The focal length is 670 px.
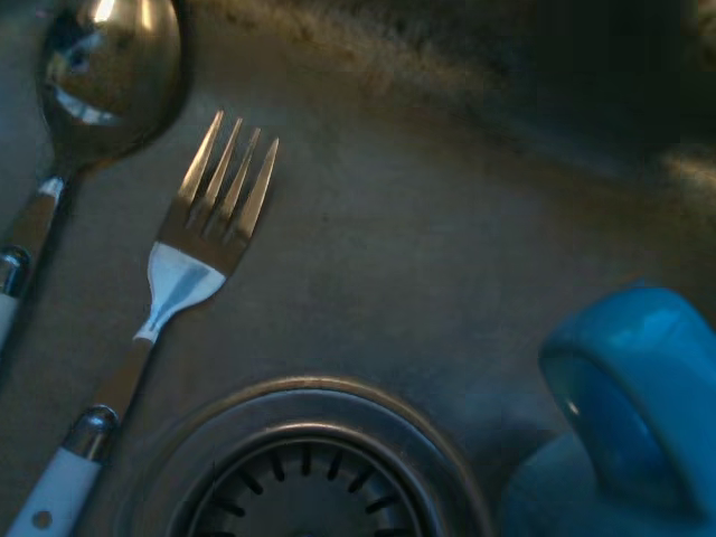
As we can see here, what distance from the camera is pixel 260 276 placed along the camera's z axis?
0.205 metres

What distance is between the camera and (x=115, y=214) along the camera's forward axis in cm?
20.5

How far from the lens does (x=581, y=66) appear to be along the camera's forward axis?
0.210 meters

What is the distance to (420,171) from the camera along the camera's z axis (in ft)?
0.696

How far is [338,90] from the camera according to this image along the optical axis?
213mm

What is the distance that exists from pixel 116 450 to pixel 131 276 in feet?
0.167

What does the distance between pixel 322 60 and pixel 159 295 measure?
8.9 cm

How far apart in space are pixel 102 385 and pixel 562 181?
15.4 cm

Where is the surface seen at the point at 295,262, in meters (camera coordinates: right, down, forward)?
(-0.022, -0.003, 0.207)

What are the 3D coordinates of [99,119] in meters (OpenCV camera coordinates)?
(-0.080, -0.046, 0.202)

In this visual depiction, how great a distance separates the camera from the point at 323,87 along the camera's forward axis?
0.213 meters

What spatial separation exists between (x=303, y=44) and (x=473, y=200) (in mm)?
73

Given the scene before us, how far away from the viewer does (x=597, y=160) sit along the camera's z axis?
0.710ft

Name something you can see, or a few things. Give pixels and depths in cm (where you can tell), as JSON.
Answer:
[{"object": "fork", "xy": [199, 239], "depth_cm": 20.4}, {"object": "drain", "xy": [303, 471]}, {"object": "spoon", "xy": [106, 62], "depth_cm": 20.0}]

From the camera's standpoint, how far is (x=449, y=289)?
209 millimetres
